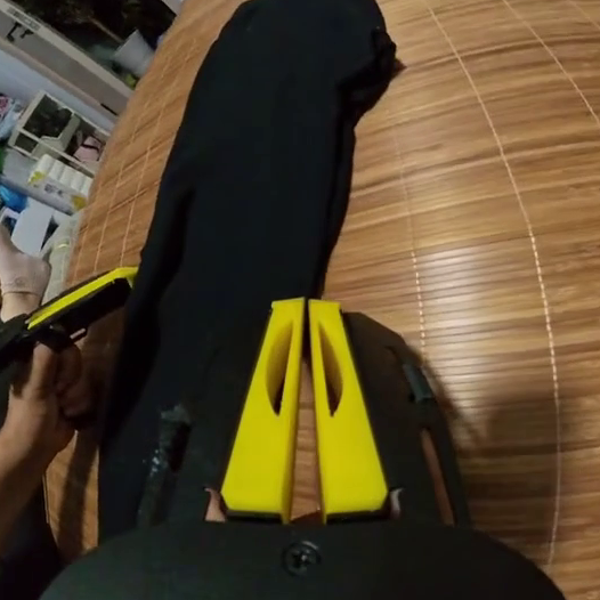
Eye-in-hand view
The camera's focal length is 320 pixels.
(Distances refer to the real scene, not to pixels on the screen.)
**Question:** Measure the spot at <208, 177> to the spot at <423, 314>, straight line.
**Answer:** 8.9 in.

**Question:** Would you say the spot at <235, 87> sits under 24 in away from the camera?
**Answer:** Yes.

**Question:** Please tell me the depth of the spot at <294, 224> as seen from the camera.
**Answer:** 8.4 in.

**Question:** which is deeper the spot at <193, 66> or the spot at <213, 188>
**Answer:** The spot at <193, 66>.

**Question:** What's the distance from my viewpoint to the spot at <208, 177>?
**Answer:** 11.0 in.

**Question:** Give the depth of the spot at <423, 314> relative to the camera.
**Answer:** 6.3 in.

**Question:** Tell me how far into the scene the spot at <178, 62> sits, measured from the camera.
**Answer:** 19.0 in.

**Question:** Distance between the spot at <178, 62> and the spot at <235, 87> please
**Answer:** 12.6 in.

